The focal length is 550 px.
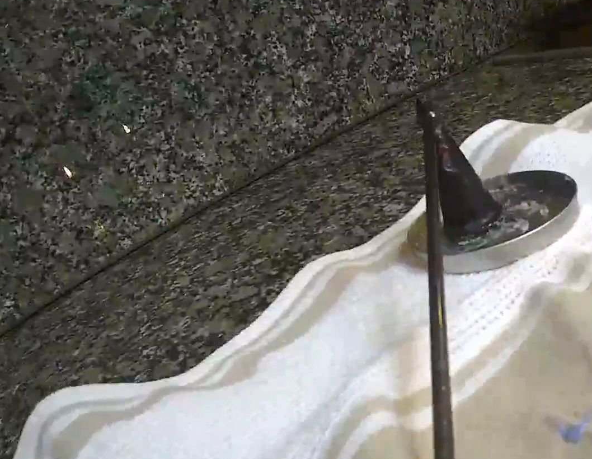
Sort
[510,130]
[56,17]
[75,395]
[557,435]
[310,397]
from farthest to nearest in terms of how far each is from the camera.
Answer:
[56,17], [510,130], [75,395], [310,397], [557,435]

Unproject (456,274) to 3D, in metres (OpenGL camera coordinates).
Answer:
(0.065, -0.017, -0.223)

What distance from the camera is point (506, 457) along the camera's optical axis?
0.416 feet

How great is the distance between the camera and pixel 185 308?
33.3cm

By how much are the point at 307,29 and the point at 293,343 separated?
1.328 ft

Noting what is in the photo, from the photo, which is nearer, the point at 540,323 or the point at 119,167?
the point at 540,323

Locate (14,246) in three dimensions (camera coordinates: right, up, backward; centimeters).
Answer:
(-22.1, -1.0, -45.7)

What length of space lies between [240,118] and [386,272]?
1.058 ft

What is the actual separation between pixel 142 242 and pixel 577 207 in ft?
1.25

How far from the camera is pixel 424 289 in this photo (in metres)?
0.23

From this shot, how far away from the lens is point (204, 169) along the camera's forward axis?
1.719 ft

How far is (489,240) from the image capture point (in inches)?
8.57

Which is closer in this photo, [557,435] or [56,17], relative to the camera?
[557,435]

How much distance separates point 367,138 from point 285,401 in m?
0.38

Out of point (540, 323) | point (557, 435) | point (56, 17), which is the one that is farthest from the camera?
point (56, 17)

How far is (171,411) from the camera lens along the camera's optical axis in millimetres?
206

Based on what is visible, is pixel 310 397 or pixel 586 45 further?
pixel 586 45

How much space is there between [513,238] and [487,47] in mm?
539

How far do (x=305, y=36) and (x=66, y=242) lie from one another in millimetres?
287

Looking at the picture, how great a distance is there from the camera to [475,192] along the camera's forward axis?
0.23 meters

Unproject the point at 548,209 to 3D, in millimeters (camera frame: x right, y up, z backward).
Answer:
(106, 12, -221)

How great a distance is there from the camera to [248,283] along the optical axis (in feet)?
1.07

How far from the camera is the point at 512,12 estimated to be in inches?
27.27
